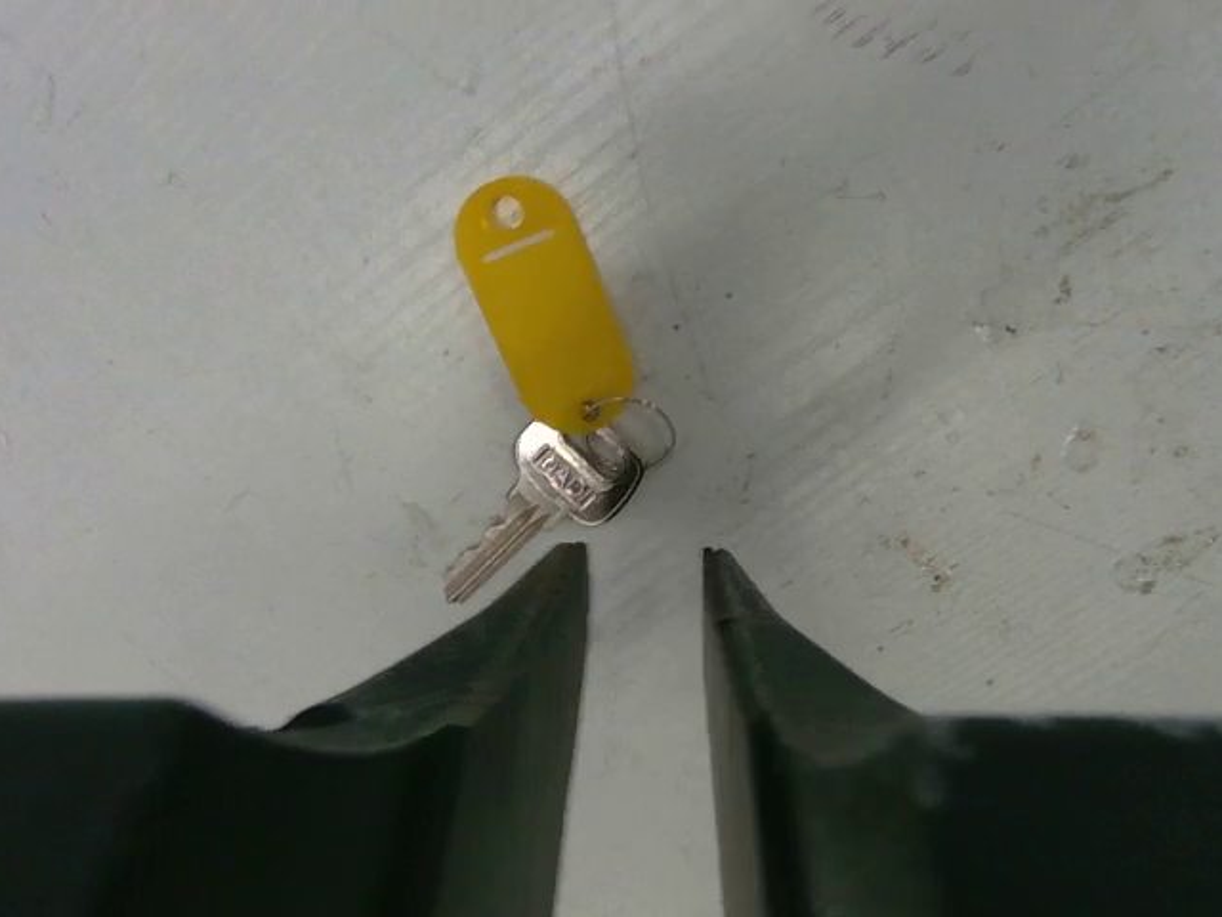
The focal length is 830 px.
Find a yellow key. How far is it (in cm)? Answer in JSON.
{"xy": [518, 237], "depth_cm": 15.2}
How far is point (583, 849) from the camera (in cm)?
20.5
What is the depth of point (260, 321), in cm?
16.1
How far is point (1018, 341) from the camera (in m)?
0.16
